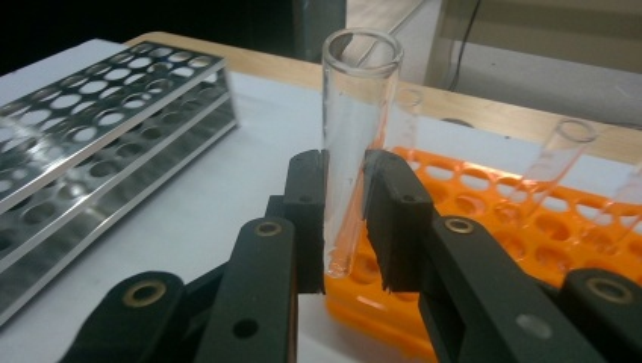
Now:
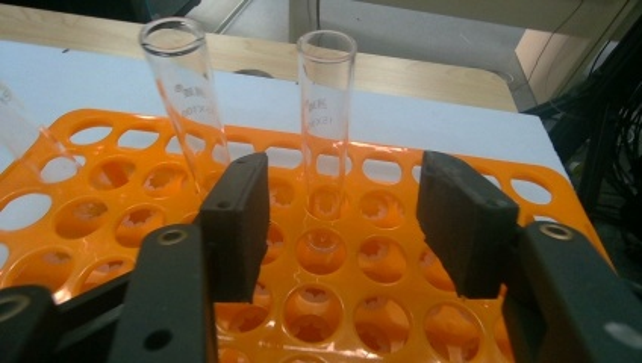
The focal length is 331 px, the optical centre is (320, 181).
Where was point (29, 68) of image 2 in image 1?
[303, 105]
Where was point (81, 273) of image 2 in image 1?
hidden
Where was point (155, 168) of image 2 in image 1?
[460, 195]
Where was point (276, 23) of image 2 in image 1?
[409, 63]
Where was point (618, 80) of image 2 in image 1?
out of view
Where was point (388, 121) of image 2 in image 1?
[601, 182]
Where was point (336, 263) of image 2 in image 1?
hidden
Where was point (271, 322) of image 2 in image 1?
hidden
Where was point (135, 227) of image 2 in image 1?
hidden
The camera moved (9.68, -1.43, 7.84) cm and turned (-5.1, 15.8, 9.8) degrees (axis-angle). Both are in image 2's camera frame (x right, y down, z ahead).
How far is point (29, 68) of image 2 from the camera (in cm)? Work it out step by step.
In image 1: (303, 105)
Lens distortion: small
Without the rotation = (303, 105) rotated by (5.1, -15.8, -9.8) degrees = (189, 80)
Disparity in x = 189 − 29 = 160 px
Pixels from centre = 189 − 320 = -131 px
Depth = (focal length × move right − pixels from centre × move ahead) / disparity = (331 × 9.68 − (-131) × 7.84) / 160 = (3204.08 − (-1027.04)) / 160 = 4231.12 / 160 = 26.4 cm
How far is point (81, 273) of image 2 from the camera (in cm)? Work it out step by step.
In image 1: hidden, so can't triangulate
Depth by eye ≈ 10.8 cm
